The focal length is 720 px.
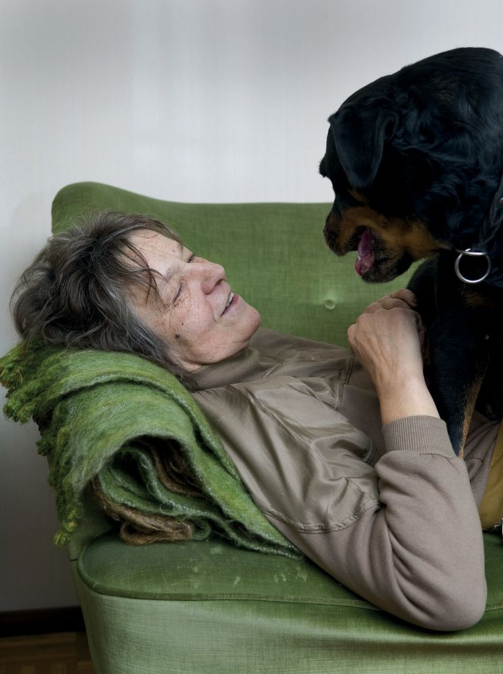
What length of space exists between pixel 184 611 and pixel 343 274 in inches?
44.8

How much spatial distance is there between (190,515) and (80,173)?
1.36 m

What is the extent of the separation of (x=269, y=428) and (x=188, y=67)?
4.71 ft

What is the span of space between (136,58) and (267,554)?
5.25ft

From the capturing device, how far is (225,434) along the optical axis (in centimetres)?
125

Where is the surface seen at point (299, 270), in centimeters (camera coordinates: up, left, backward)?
(19, -13, -199)

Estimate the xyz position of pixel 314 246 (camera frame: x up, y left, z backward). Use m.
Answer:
(0.25, -0.18, -2.01)

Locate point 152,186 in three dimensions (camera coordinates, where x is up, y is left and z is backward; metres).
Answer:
(0.47, 0.31, -2.27)

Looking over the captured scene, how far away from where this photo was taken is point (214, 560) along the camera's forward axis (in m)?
1.16

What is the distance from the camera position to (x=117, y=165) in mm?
2217

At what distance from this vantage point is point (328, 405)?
4.29ft

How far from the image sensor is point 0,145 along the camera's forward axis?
6.94ft

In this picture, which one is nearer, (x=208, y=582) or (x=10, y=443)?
(x=208, y=582)

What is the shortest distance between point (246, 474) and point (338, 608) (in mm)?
256

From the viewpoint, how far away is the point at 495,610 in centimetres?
110

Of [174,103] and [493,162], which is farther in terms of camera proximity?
[174,103]

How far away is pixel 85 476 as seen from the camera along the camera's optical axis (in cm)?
101

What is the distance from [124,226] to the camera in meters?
1.47

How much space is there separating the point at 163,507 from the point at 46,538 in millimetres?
1244

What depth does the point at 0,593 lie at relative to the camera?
222cm

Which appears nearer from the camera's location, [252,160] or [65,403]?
[65,403]
